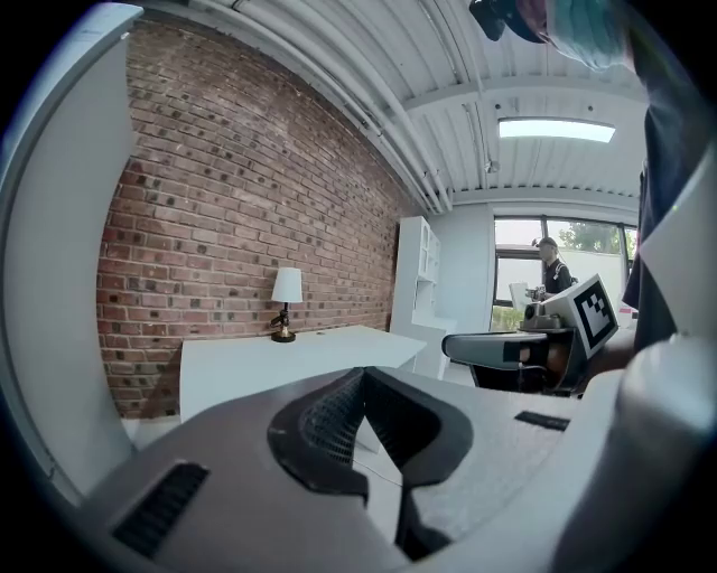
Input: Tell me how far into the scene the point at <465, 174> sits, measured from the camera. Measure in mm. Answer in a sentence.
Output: Along the camera's viewing axis, the point at <465, 174> is 2125 mm out.
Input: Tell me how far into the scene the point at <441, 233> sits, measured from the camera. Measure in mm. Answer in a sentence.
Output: Along the camera's viewing axis, the point at <441, 233> is 2868 mm out.
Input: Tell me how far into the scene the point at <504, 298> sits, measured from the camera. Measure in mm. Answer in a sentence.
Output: Along the camera's viewing axis, the point at <504, 298> is 2381 mm out.
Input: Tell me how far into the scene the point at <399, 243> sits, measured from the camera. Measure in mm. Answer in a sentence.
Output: Along the camera's viewing axis, the point at <399, 243> is 1900 mm out.
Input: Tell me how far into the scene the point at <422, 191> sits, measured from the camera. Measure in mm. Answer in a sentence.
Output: Along the camera's viewing axis, the point at <422, 191> is 2256 mm out.
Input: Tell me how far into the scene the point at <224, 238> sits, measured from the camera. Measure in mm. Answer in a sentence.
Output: Along the camera's viewing axis, the point at <224, 238> is 659 mm out.
